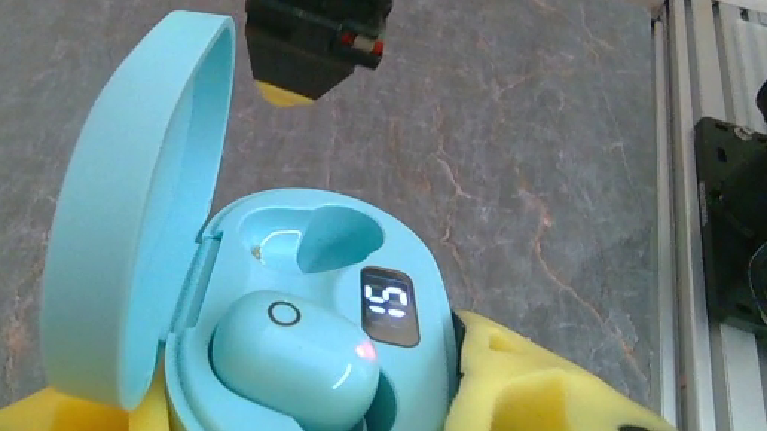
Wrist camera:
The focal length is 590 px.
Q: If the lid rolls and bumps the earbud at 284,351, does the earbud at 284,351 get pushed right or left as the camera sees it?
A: right
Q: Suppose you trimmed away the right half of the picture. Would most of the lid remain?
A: yes
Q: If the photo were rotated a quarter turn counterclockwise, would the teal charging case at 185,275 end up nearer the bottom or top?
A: bottom
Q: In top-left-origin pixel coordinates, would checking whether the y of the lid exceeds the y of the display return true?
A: no
